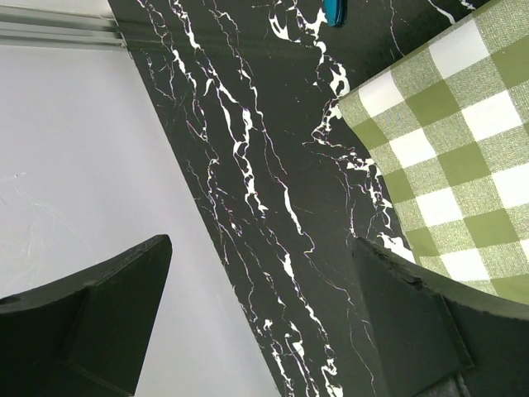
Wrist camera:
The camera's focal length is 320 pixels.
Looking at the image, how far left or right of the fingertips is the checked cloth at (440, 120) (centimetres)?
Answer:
right by 11.7
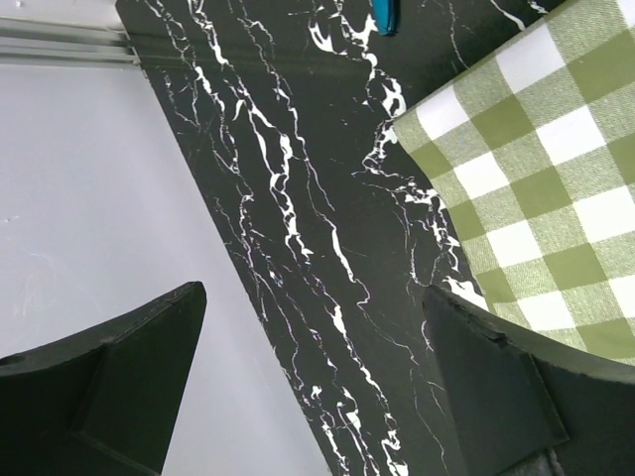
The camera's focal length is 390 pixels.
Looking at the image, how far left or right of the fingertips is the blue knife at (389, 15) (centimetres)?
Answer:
right by 4.6
